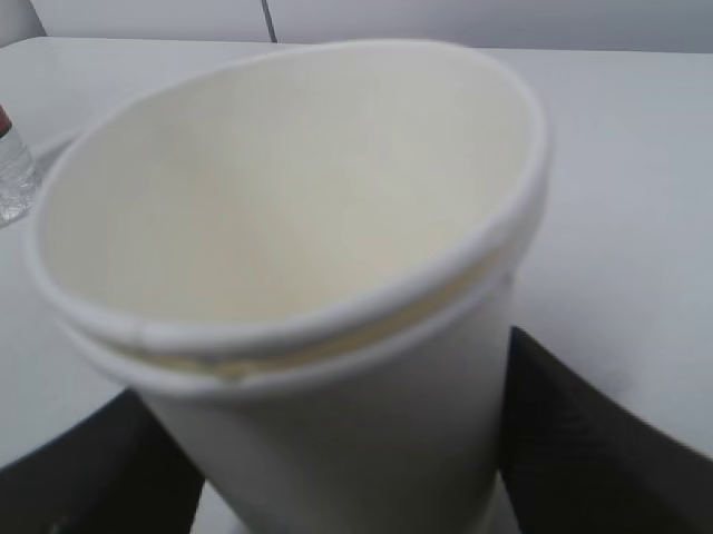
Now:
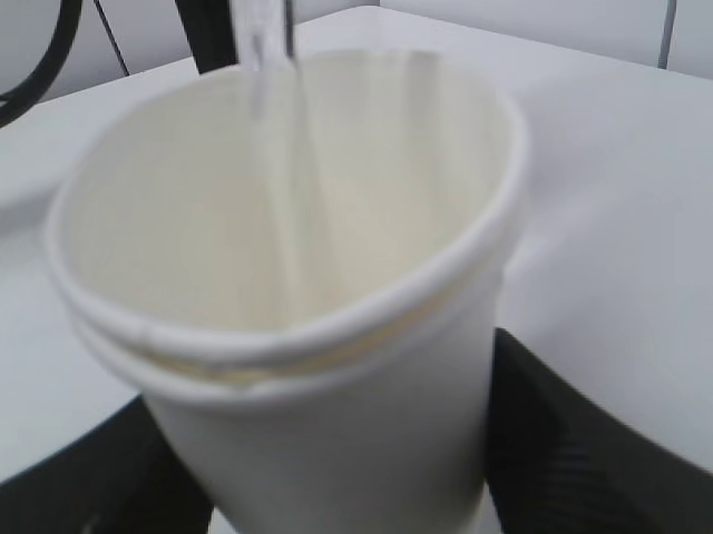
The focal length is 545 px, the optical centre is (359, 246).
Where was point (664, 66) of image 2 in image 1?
[276, 41]
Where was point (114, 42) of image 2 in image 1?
out of view
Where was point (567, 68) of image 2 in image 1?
[199, 54]
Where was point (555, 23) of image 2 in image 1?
[188, 19]
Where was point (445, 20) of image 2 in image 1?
[103, 34]
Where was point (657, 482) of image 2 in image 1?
on the gripper
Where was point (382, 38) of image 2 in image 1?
[39, 58]
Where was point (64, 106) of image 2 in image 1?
out of view
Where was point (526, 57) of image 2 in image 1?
[168, 52]
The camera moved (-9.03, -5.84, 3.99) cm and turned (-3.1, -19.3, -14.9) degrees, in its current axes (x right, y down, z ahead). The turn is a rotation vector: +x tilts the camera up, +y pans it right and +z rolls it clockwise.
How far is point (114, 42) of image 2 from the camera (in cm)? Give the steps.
Same point in image 1: out of view, so can't triangulate
Depth by eye ≈ 63.7 cm
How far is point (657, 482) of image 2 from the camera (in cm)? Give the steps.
Same point in image 1: it moves with the camera, so can't triangulate
Depth by eye ≈ 6.6 cm
